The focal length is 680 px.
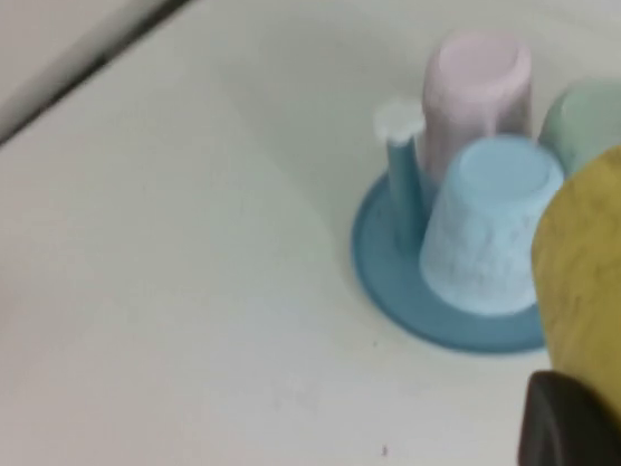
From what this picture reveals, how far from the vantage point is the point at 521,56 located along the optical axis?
39.4 cm

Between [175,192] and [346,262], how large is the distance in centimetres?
16.6

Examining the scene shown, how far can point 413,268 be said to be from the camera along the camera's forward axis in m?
0.486

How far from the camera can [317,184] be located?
1.803 ft

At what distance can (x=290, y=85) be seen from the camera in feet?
2.042

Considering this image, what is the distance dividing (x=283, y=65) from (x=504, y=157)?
0.333m

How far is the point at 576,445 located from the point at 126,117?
60.0 cm

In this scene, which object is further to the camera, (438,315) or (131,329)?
(131,329)

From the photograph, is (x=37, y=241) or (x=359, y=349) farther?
(x=37, y=241)

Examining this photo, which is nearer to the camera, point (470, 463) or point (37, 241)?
point (470, 463)

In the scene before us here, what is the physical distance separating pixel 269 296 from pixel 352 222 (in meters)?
0.086

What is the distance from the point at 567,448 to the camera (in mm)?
90

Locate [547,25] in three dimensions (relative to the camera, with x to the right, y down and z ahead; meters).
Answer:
(0.213, -0.186, 0.613)

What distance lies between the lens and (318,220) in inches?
20.82

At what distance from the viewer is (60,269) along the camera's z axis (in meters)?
0.544

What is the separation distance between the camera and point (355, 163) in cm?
55.6

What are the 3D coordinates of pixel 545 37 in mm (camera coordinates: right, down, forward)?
(208, -173, 604)

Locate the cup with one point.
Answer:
[613, 272]
